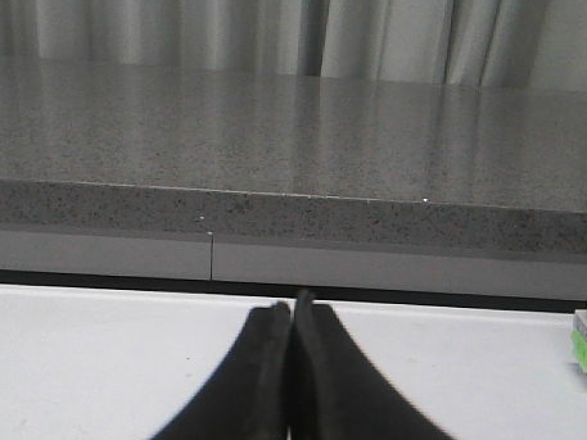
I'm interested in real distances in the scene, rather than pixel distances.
Going straight from the point at [25, 53] to the point at [279, 366] covers 117.2 centimeters.
In the real scene, the point at [243, 164] and the point at [193, 171] are separated by 5.2 centimeters, point to point.
Seen from the camera, the point at [279, 366] lies at a depth of 9.7 centimeters.
Along the camera's viewing axis, the point at [243, 164] is 58.5 centimeters out.
Of the two, the point at [193, 171] and the point at [25, 53], the farther is the point at [25, 53].
